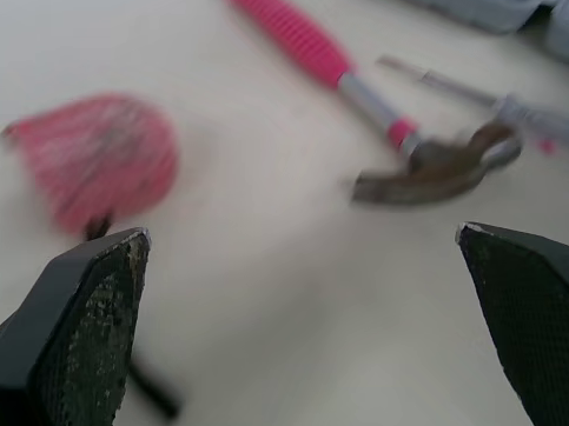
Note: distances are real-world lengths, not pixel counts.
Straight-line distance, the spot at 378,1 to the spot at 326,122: 11.1 cm.
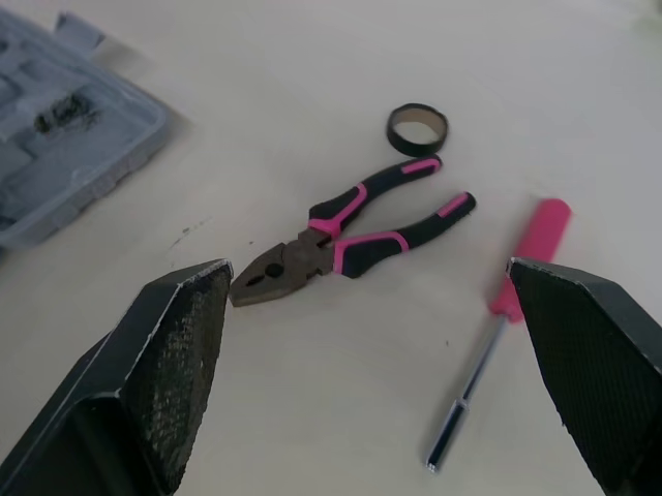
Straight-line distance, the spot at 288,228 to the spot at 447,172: 12.6 cm.
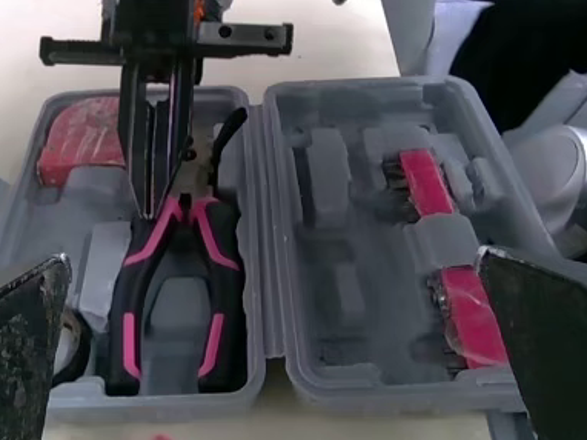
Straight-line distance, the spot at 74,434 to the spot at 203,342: 6.1 cm.
